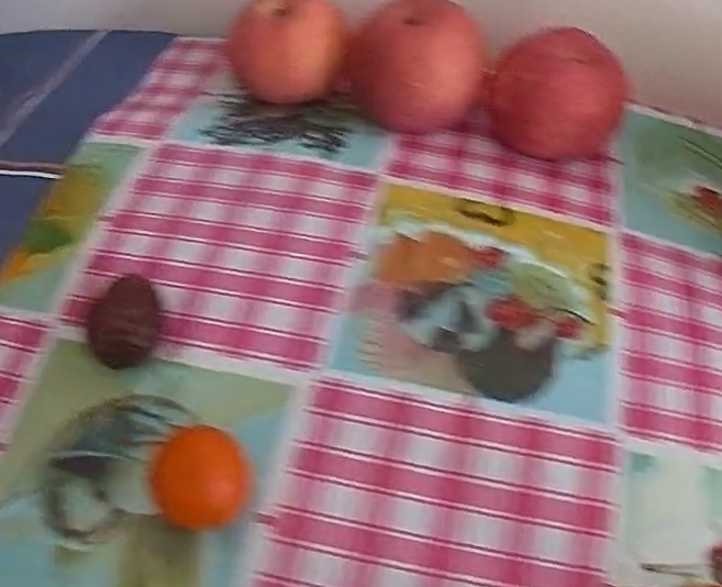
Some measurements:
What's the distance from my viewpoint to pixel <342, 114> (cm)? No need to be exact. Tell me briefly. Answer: Around 38 cm.
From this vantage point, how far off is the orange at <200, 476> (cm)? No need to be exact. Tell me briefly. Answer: About 21 cm from the camera.
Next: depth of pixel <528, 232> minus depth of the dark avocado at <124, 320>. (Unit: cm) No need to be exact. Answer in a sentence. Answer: My estimate is 7 cm.
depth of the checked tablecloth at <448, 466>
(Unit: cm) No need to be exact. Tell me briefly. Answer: Close to 24 cm.
